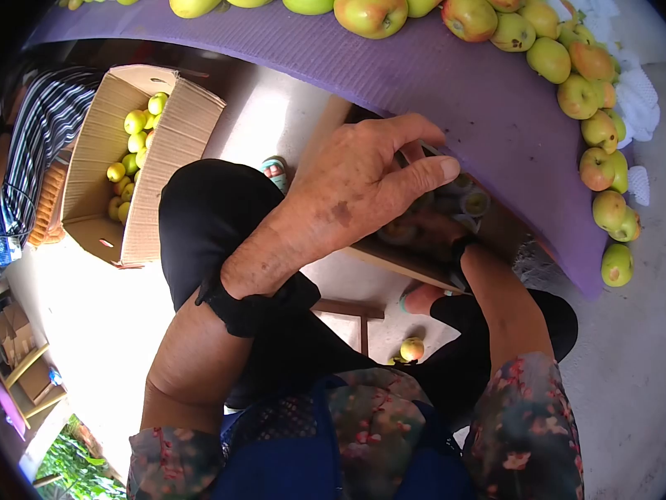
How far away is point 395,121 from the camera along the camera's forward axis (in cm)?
14.0

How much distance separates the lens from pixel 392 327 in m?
0.72

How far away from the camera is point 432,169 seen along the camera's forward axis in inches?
5.72

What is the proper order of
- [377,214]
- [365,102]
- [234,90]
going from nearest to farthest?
1. [377,214]
2. [365,102]
3. [234,90]

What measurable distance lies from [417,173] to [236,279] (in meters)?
0.13

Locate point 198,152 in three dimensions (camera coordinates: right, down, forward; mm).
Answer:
(-291, -210, 468)

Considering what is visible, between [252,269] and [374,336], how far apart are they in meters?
0.66

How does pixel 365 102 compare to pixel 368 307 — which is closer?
pixel 365 102

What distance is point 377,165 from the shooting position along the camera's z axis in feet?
0.45

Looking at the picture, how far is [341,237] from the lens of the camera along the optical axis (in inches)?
5.62

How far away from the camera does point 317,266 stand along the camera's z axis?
0.66 metres

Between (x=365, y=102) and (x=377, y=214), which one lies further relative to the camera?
(x=365, y=102)

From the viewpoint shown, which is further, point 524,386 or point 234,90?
point 234,90

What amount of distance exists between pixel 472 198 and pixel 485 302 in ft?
1.14

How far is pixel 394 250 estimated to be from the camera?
59.4cm

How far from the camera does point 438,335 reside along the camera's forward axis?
2.415 feet

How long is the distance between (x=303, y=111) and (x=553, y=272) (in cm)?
74.3

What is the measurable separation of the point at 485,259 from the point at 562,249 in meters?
0.12

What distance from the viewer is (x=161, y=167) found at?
0.40 m

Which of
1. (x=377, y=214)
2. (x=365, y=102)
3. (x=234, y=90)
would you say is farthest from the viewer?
(x=234, y=90)

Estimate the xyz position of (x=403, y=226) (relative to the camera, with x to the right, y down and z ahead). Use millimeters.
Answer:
(142, -48, 503)

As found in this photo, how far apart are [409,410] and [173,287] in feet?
0.85

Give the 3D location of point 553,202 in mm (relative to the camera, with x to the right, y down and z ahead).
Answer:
(270, -62, 225)
